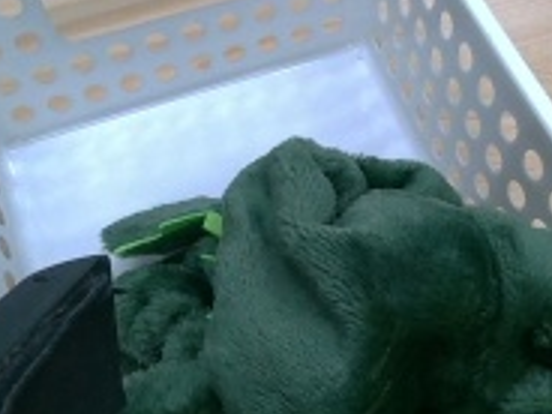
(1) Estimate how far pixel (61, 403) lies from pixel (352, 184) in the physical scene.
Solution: Approximately 0.113 m.
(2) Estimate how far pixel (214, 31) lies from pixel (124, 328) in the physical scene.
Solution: Approximately 0.123 m.
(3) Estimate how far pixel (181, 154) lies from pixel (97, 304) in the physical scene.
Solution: Approximately 0.171 m.
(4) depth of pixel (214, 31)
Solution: 0.252 m.
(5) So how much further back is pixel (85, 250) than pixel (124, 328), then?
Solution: Just about 0.056 m.
